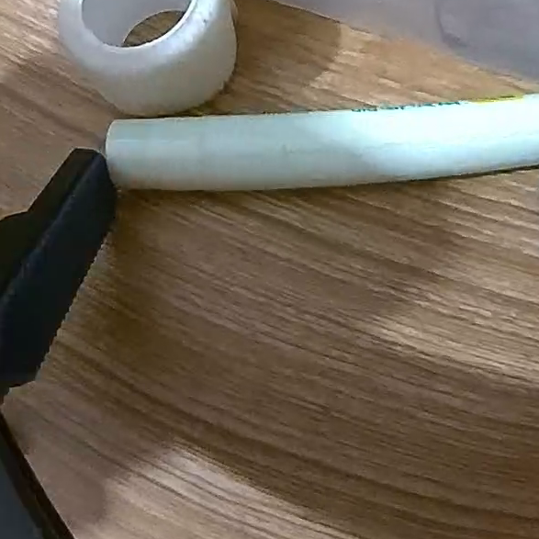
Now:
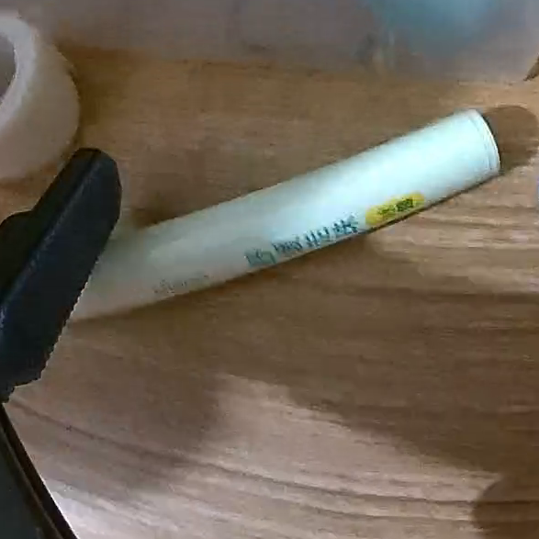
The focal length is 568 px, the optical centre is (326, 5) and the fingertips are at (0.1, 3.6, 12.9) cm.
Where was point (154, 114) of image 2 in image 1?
[320, 79]
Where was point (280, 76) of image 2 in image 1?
[462, 70]
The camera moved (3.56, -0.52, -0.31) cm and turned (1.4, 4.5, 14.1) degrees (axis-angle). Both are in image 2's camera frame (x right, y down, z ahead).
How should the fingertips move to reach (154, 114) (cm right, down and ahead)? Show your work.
Match in image 1: (320, 79)
Lens distortion: small
Corrected for the turn = (320, 79) rotated by (-1.4, -4.5, -14.1) degrees = (296, 98)
Disparity in x = 296 - 154 = 142 px
Pixels from centre = 296 - 326 = -30 px
Depth = (focal length * move right - pixels from centre * move ahead) / disparity = (568 * 3.56 - (-30) * (-0.31)) / 142 = (2022.08 - 9.3) / 142 = 2012.78 / 142 = 14.2 cm
Right of the camera: about -4.5 cm
Down from the camera: about 2.8 cm
From the fingertips = (right, down, depth) - fingertips = (-4.5, 2.8, 14.2) - (0.1, 3.6, 12.9) = (-4.6, -0.8, 1.3) cm
Would the fingertips close on that exact spot? maybe
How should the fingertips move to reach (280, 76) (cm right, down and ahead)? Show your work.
Match in image 1: (462, 70)
Lens distortion: small
Corrected for the turn = (462, 70) rotated by (-1.4, -4.5, -14.1) degrees = (429, 54)
Disparity in x = 429 - 280 = 149 px
Pixels from centre = 429 - 326 = 103 px
Depth = (focal length * move right - pixels from centre * move ahead) / disparity = (568 * 3.56 - 103 * (-0.31)) / 149 = (2022.08 - (-31.93)) / 149 = 2054.01 / 149 = 13.8 cm
Right of the camera = (x - centre x) * depth / focal length = (280 - 326) * 13.8 / 568 = -1.1 cm
Down from the camera = (y - centre y) * depth / focal length = (76 - 5) * 13.8 / 568 = 1.7 cm
From the fingertips = (right, down, depth) - fingertips = (-1.1, 1.7, 13.8) - (0.1, 3.6, 12.9) = (-1.2, -1.9, 0.9) cm
Would the fingertips close on that exact spot? maybe
